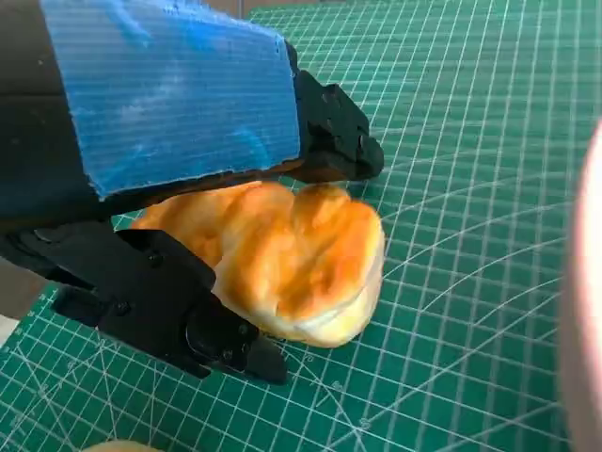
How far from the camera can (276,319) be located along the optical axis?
11.8cm

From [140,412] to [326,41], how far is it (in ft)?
0.810

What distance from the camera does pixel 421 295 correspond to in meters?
0.146

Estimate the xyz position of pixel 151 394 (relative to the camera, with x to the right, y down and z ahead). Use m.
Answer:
(-0.061, 0.068, 0.151)

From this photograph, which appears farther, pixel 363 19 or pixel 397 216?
pixel 363 19

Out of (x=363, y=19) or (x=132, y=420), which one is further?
(x=363, y=19)

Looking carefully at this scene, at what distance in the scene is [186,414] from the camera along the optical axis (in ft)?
0.471

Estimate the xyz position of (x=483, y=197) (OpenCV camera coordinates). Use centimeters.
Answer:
(8.1, -1.4, 16.2)

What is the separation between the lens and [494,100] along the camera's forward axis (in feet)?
0.626

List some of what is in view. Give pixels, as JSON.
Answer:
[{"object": "bread", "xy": [283, 259]}]

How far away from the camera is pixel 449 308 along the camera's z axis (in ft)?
0.460

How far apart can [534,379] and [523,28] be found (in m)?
0.201

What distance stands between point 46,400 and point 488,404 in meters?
0.181

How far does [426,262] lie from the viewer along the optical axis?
0.152m

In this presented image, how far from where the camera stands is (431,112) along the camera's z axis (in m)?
0.197

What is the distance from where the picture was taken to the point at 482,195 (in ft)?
0.532

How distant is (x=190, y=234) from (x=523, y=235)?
0.429 ft

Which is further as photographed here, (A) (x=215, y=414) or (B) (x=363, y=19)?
(B) (x=363, y=19)
